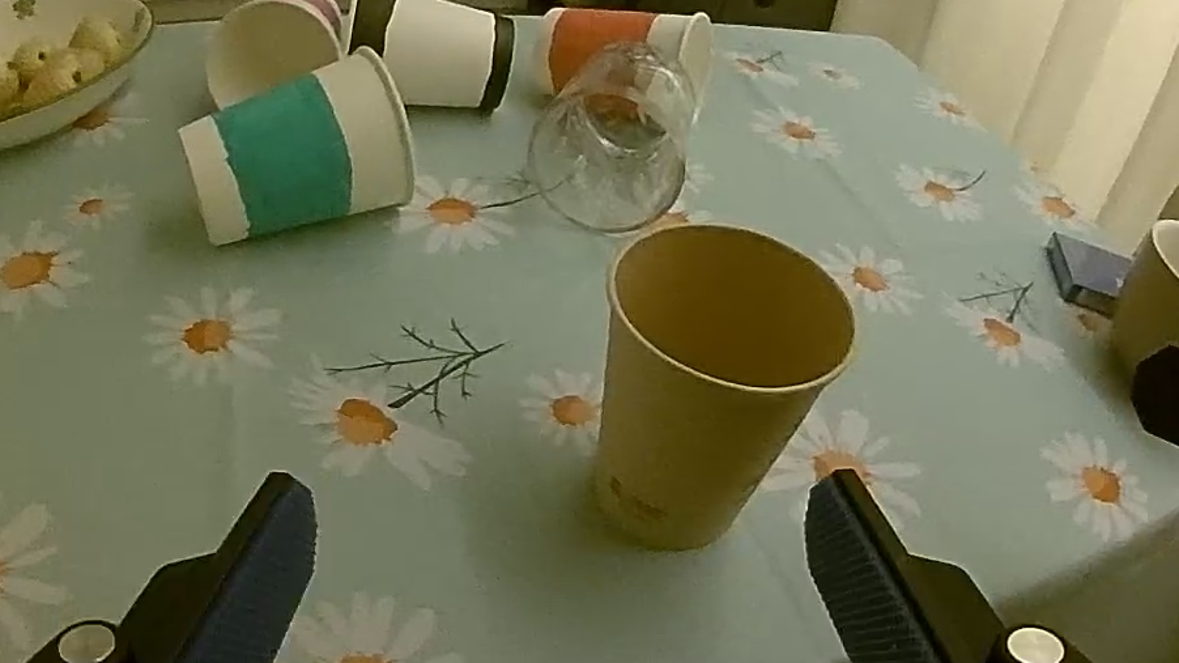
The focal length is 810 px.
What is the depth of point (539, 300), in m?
0.338
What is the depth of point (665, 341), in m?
0.254
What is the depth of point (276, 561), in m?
0.096
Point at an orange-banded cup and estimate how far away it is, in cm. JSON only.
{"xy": [629, 43], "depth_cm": 41.1}
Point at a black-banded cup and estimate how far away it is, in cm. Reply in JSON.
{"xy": [433, 43], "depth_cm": 41.6}
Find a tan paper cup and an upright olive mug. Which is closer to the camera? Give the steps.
Tan paper cup: pixel (714, 383), depth ≈ 19.1 cm
Upright olive mug: pixel (1178, 292), depth ≈ 30.5 cm
Depths: 19.1 < 30.5
Closer to the camera: tan paper cup
